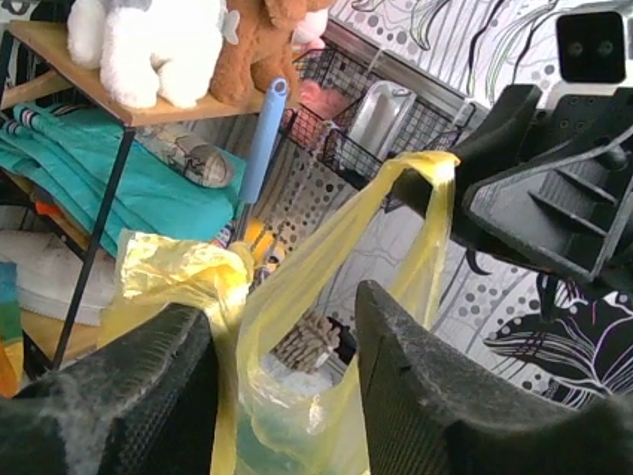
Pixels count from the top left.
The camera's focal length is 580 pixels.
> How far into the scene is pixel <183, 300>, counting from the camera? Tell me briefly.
125mm or so.
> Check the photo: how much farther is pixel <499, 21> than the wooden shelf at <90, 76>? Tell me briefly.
Approximately 237mm.
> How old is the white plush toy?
Can't tell from the photo
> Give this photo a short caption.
Robot grippers handling a yellow plastic bag
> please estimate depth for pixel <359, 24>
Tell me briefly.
Looks like 905mm.
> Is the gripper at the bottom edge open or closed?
Open
